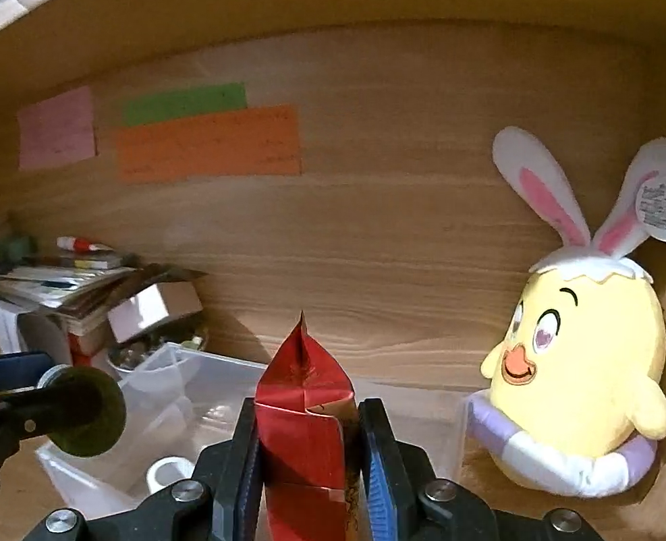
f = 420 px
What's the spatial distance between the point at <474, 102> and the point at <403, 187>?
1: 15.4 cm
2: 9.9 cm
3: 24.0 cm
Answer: 2
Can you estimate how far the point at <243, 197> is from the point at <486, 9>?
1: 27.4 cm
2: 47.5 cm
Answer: 1
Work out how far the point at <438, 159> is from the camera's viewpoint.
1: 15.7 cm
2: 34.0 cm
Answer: 2
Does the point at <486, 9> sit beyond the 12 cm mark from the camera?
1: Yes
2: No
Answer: 1
